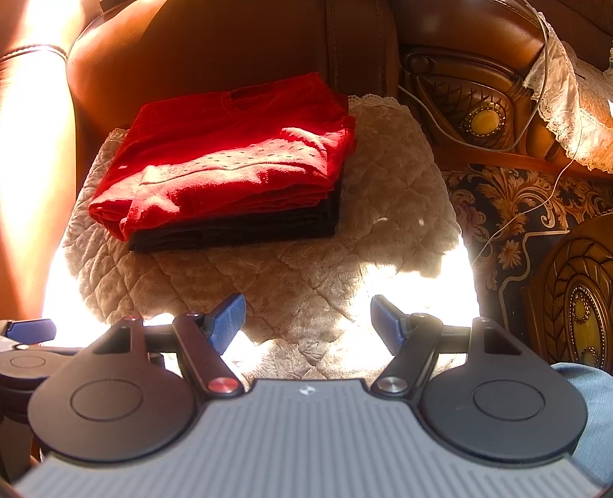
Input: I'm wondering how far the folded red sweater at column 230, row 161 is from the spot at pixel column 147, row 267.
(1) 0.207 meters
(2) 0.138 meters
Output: 2
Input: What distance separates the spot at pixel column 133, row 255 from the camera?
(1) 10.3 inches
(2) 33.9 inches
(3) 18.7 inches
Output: 1
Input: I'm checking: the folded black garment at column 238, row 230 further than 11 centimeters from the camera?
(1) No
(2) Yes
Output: 2
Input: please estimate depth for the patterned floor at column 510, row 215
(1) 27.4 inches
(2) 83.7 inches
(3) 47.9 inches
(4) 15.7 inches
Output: 1
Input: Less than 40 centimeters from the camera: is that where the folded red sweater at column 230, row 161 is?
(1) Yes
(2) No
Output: 1
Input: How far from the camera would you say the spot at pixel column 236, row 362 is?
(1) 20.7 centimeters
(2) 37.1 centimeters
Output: 1
